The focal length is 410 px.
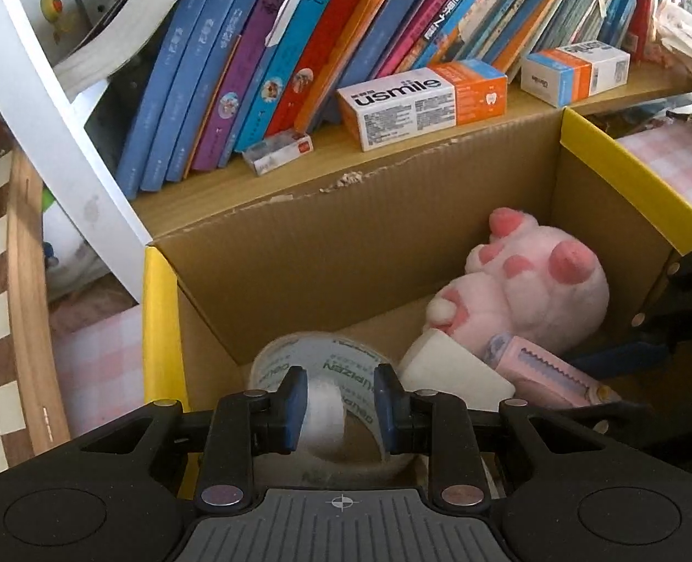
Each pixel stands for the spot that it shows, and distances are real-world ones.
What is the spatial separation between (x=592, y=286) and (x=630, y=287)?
0.044 m

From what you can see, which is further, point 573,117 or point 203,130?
point 203,130

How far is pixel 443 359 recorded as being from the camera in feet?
0.484

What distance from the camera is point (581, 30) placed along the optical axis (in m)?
0.347

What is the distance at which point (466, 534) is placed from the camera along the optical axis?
0.165ft

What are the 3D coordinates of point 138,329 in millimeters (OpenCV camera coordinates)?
(-167, 39, 300)

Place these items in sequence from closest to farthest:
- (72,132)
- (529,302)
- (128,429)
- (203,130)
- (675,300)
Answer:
(128,429) < (675,300) < (529,302) < (72,132) < (203,130)

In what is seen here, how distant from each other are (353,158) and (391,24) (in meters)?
0.129

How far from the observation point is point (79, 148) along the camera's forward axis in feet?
0.700

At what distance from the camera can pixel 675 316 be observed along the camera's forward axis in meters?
0.114

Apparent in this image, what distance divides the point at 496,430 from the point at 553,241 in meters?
0.127

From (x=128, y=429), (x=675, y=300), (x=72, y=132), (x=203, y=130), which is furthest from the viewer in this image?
(x=203, y=130)

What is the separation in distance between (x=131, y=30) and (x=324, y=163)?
18.4 centimetres

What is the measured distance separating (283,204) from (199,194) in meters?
0.180

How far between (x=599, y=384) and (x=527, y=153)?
0.421 ft

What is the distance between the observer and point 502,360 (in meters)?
0.168

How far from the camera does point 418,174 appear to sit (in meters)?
0.195

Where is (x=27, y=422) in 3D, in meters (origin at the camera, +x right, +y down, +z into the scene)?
(-0.195, 0.088, 0.185)

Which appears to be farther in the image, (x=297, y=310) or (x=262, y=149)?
(x=262, y=149)

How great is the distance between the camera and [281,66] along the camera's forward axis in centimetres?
30.3

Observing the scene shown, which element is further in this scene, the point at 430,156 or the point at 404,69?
the point at 404,69

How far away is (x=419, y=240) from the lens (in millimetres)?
223

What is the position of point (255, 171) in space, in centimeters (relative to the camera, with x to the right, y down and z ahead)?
(-7.5, -9.1, 32.6)
